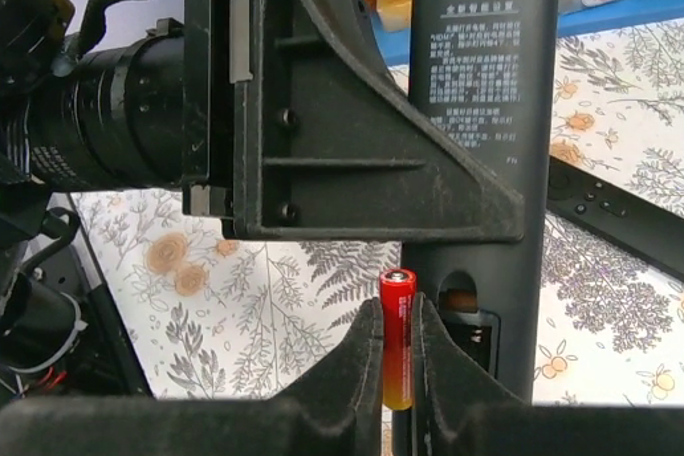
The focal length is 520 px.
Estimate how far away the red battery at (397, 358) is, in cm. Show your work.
Actual size: about 3.7 cm
Edges: (397, 269), (397, 410)
Size in pixels = 410 - 269 = 141 px
Depth = focal length * actual size / size in pixels = 520 * 3.7 / 141 = 13.6 cm
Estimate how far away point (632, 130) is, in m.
0.400
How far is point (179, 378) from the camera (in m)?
0.373
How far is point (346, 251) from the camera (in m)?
0.399
